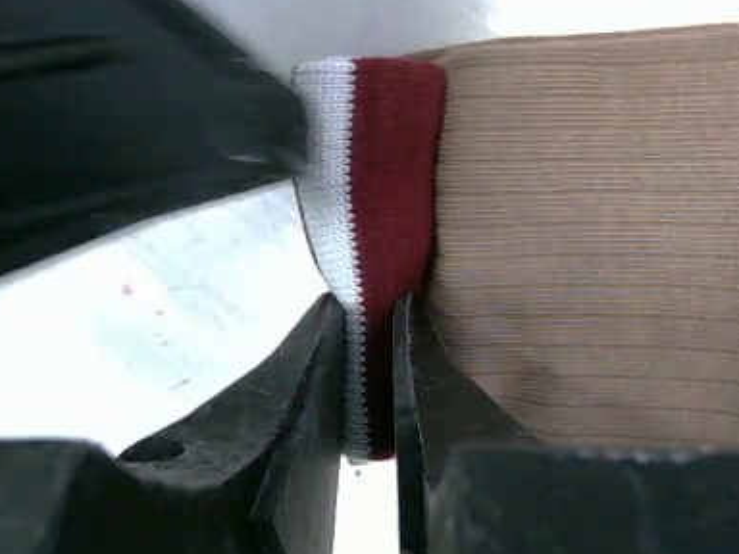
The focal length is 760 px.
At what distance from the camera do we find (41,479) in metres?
0.034

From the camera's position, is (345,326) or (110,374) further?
(110,374)

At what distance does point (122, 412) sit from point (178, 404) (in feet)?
0.059

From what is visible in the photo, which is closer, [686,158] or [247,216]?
[686,158]

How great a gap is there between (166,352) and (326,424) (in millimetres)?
112

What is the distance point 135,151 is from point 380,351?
54 mm

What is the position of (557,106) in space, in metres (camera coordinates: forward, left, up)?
(0.142, -0.036, 0.033)

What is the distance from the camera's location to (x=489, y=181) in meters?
0.149

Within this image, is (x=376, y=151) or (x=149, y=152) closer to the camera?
(x=149, y=152)

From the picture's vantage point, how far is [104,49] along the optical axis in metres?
0.093

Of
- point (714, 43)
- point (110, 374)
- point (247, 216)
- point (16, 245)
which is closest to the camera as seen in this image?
point (16, 245)

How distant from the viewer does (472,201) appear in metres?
0.150

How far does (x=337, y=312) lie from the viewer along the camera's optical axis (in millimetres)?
134

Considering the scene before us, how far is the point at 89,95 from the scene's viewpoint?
0.310 ft

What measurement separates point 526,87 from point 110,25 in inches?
3.18

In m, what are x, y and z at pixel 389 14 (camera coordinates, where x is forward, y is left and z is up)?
(0.153, -0.004, 0.055)

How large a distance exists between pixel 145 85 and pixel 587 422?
0.333 feet

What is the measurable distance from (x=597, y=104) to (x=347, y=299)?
0.194 ft

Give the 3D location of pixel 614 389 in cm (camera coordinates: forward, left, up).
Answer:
(14.5, -4.7, -2.1)

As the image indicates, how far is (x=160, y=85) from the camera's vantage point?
0.326ft

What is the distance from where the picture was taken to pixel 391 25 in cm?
15.4

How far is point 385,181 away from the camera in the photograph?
141 millimetres

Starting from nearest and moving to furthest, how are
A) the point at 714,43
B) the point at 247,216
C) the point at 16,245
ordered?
the point at 16,245 < the point at 714,43 < the point at 247,216
